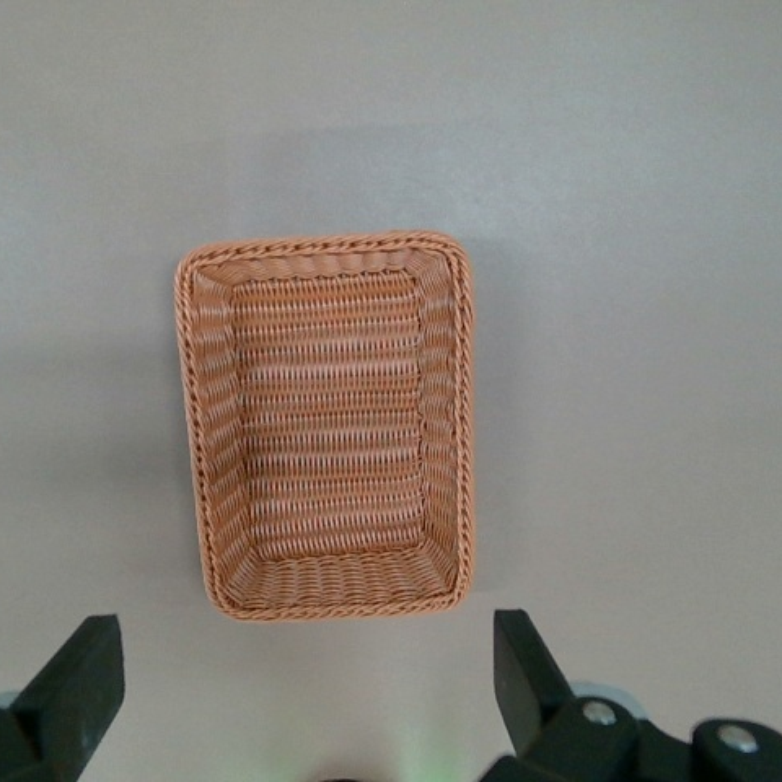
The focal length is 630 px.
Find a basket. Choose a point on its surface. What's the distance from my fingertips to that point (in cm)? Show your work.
Where the fingertips would meet: at (309, 623), depth: about 16.4 cm
Basket: at (326, 357), depth: about 58.4 cm
Ahead = object depth - fingertip depth = 58.4 - 16.4 = 42.0 cm
Right of the fingertips: about -1.2 cm
Down from the fingertips: about -9.3 cm
Total distance = sqrt(ahead^2 + right^2 + down^2) = sqrt(42.0^2 + (-1.2)^2 + (-9.3)^2) = 43.0 cm
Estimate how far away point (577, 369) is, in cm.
58.7
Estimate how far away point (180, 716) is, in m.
0.666
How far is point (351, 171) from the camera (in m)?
0.554
